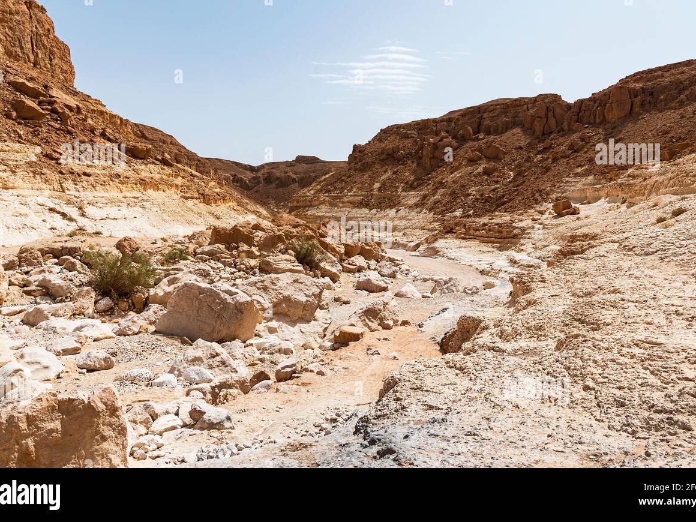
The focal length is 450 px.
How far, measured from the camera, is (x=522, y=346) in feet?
14.2

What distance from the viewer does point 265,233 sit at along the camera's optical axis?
1520 cm

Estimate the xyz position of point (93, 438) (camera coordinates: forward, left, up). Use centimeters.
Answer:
(306, 171, -120)

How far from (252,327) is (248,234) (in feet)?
23.9

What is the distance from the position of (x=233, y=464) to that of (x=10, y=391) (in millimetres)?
2711

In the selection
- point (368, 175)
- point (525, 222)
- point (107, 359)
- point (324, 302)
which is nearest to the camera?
point (107, 359)

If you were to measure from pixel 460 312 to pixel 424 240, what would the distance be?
65.5 ft

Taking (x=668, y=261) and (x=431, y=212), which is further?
(x=431, y=212)

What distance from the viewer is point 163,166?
26.9m

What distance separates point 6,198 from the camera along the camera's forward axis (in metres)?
15.8

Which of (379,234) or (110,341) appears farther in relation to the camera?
(379,234)

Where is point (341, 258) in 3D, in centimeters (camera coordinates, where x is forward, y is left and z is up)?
(1631, 24, 10)

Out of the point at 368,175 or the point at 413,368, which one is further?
the point at 368,175

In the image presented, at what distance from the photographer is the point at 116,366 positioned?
5.80m

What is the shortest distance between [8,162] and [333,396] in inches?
732

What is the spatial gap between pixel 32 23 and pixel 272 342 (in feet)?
101

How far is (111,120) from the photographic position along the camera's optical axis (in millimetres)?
29521

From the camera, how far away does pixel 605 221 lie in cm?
1626

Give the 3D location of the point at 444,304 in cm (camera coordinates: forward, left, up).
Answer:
(1081, -235, -106)

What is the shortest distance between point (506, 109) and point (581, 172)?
18564 millimetres

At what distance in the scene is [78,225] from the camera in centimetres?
1702

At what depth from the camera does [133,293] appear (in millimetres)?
8475

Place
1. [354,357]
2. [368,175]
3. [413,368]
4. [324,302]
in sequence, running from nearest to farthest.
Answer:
[413,368] < [354,357] < [324,302] < [368,175]
